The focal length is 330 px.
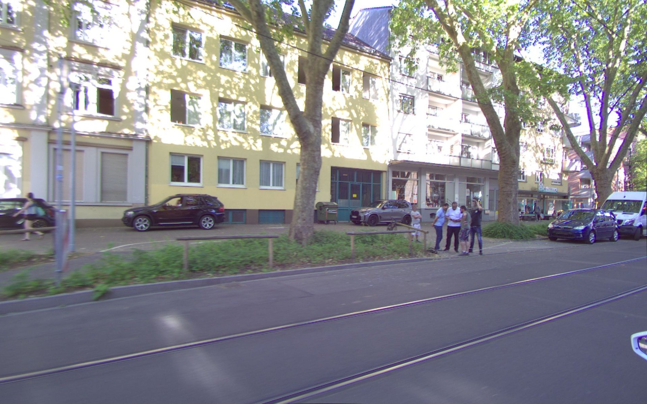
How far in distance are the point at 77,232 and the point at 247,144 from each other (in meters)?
9.96

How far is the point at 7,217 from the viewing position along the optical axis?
13.5 meters

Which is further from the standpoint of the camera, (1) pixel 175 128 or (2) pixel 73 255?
(1) pixel 175 128

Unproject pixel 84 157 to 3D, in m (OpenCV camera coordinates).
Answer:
(-12.18, -2.27, 16.74)

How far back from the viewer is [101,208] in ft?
56.2

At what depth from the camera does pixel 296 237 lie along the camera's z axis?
1086cm

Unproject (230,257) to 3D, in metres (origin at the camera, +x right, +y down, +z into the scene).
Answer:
(-2.15, 1.16, 7.47)

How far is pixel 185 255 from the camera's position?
6.87 m

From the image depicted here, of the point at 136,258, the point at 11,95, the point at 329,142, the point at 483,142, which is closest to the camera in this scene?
the point at 136,258

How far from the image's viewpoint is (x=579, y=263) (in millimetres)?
8962

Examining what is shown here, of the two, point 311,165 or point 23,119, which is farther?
point 23,119

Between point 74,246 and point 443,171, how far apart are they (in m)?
27.0

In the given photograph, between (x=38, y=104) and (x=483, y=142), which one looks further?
(x=483, y=142)

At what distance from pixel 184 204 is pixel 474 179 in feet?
86.2

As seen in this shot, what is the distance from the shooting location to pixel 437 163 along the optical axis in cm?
2705

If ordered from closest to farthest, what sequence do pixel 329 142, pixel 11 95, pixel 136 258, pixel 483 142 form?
pixel 136 258
pixel 11 95
pixel 329 142
pixel 483 142

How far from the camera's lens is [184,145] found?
18.9m

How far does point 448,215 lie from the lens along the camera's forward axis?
38.4 ft

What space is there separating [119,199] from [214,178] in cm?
497

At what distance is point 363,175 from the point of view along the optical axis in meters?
29.0

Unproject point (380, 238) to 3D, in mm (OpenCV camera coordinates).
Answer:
(2170, 1287, 13088)

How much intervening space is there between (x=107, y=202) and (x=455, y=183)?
26669 mm

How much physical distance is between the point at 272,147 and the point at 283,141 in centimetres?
88
